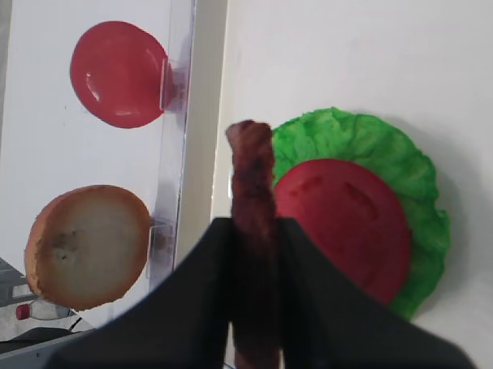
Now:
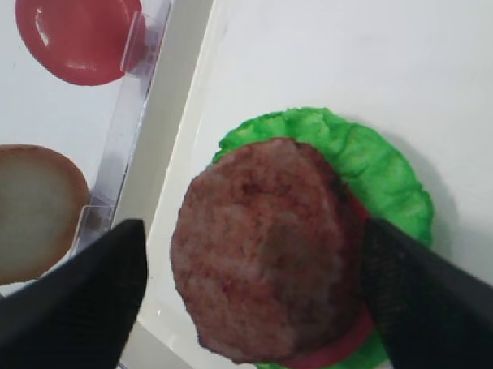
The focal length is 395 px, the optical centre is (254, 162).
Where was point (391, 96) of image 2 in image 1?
[386, 85]
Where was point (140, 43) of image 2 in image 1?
[170, 84]
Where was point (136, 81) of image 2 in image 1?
[173, 116]
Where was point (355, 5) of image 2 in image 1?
[342, 17]
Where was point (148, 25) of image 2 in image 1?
[174, 68]
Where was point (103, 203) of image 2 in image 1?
[164, 223]
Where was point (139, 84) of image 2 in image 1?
[175, 118]
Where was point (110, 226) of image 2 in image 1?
[174, 241]
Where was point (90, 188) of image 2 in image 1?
[151, 213]
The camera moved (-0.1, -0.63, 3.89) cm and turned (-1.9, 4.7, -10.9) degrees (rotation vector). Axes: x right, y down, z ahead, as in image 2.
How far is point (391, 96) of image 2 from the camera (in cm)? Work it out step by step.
In image 1: (386, 85)
Lens distortion: small
With the camera's turn undone = (386, 85) rotated by (1.9, -4.7, 10.9) degrees = (365, 96)
Parallax in x = 365 - 391 = -26 px
Pixels from centre = 365 - 254 = 111 px
Depth = (focal length × move right - pixels from centre × move ahead) / parallax = (395 × (-0.1) - 111 × 3.89) / (-26) = (-39.5 - 431.79) / (-26) = -471.29 / (-26) = 18.1 cm
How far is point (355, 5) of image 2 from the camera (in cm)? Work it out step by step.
In image 1: (342, 17)
Lens distortion: small
With the camera's turn undone = (342, 17) rotated by (1.9, -4.7, 10.9) degrees = (336, 21)
Parallax in x = 336 - 355 = -19 px
Pixels from centre = 336 - 254 = 82 px
Depth = (focal length × move right - pixels from centre × move ahead) / parallax = (395 × (-0.1) - 82 × 3.89) / (-19) = (-39.5 - 318.98) / (-19) = -358.48 / (-19) = 18.9 cm
